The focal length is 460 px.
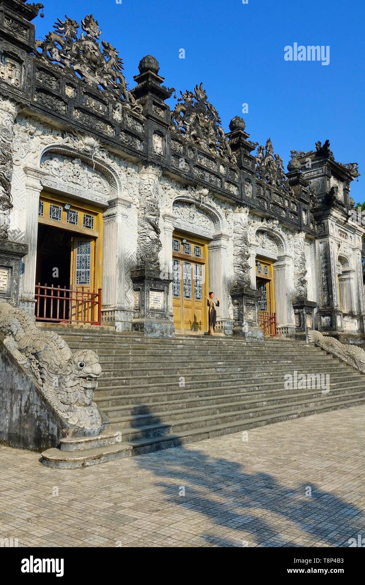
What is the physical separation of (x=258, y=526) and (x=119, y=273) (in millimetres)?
8958

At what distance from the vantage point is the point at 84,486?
4.38 meters

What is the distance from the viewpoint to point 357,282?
21.5 metres

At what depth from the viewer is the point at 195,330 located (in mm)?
14820

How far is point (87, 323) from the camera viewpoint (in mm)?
11406

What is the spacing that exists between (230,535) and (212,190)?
12.7 m

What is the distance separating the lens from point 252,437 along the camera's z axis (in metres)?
6.91

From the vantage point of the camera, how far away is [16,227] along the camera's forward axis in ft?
31.2

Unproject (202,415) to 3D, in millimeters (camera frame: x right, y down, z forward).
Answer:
(327, 2015, 7473)

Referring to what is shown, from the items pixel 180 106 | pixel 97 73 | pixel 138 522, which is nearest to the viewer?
pixel 138 522

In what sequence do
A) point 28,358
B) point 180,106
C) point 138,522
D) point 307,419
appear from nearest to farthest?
point 138,522, point 28,358, point 307,419, point 180,106

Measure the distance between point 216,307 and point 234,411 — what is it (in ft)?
24.0

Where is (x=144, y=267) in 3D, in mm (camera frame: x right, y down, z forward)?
(-973, -636, 11797)

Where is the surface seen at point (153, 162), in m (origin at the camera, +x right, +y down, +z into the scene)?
(-0.81, -3.57, 12.57)

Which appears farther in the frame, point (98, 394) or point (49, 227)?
point (49, 227)

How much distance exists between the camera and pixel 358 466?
206 inches

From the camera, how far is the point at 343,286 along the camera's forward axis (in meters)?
21.7

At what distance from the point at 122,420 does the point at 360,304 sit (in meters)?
17.9

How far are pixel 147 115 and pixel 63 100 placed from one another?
9.41 ft

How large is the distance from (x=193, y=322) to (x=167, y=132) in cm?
589

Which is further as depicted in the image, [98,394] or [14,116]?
[14,116]

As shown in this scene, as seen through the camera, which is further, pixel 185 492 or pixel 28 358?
pixel 28 358

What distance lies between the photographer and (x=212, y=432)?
6.84 metres
